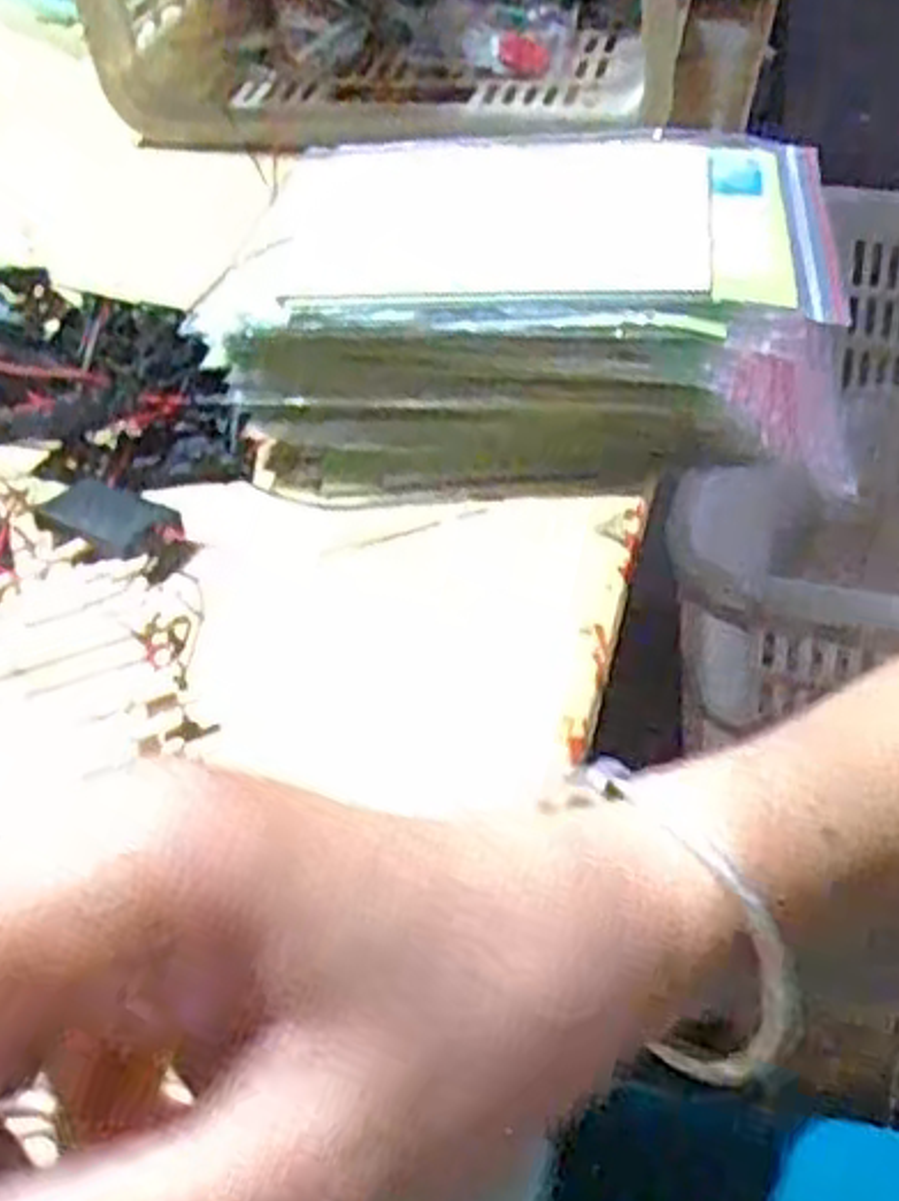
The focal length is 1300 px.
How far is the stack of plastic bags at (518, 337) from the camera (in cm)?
60.2
